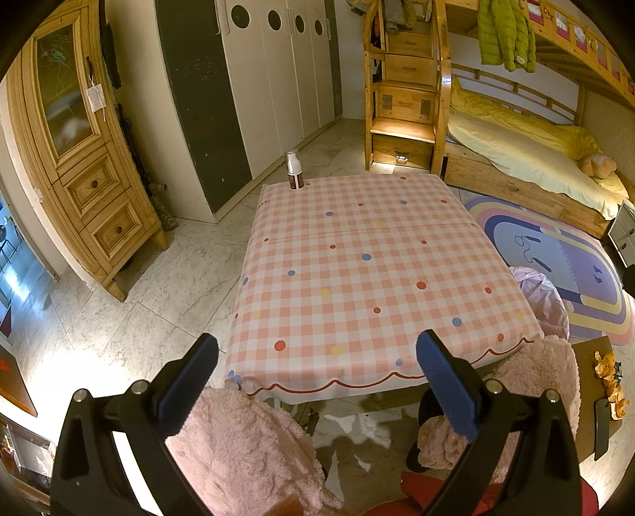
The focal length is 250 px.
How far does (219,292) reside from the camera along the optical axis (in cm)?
92.4

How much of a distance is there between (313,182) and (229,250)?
66.5 centimetres

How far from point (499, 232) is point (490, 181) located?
0.39m

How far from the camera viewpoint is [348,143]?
1919mm

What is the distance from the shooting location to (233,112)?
1.10 metres

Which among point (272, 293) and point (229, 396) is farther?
point (272, 293)

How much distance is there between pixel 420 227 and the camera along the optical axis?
43.2 cm

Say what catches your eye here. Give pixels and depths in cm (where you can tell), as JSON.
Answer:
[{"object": "pink bag", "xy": [542, 298]}, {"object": "white cap", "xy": [294, 170], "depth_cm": 53.1}, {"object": "wooden cabinet", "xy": [78, 159]}, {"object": "bunk bed", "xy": [517, 137]}]

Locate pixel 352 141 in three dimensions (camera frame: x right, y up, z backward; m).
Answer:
(0.305, 1.020, -1.967)

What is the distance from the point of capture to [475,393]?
0.06 meters

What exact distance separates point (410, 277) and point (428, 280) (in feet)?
0.09

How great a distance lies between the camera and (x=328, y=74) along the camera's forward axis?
195.6 centimetres

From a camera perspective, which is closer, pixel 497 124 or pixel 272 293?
pixel 272 293

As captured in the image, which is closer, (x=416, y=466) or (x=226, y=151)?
(x=416, y=466)

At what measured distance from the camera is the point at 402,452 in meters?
0.47

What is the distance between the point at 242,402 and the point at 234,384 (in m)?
0.06

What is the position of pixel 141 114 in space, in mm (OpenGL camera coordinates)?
(-876, 734, -838)

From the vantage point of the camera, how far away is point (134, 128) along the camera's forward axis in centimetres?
90.9
